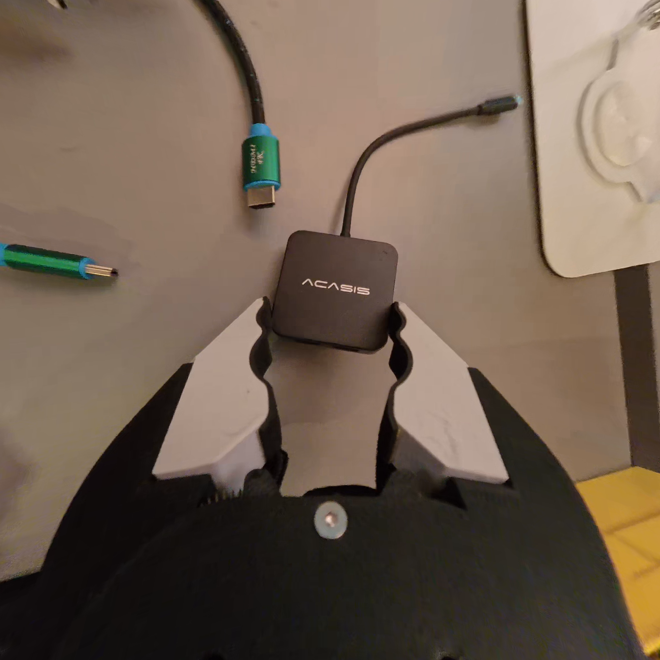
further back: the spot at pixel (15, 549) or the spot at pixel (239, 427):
spot at pixel (15, 549)
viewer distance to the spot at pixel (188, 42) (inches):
5.7
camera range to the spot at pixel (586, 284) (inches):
9.4
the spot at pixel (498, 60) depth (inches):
7.8
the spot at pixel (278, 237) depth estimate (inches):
6.5
